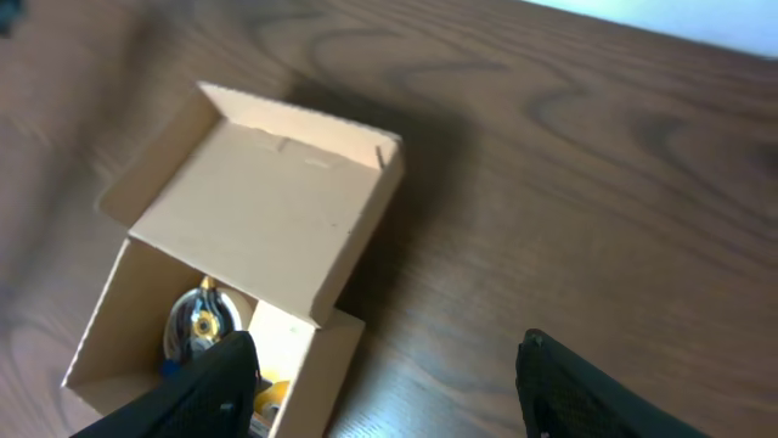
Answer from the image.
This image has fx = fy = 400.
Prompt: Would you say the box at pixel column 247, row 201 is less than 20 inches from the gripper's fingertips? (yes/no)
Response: yes

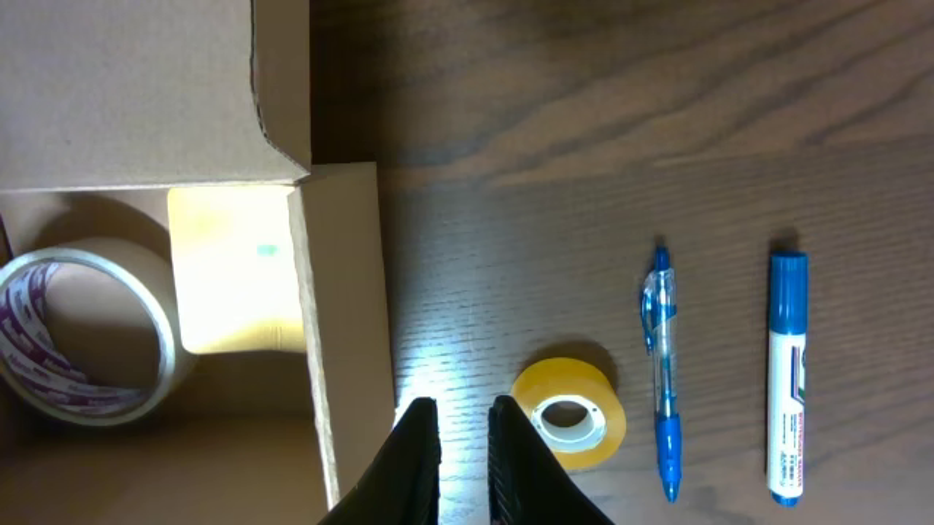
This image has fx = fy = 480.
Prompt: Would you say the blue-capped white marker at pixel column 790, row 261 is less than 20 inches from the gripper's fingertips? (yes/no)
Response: yes

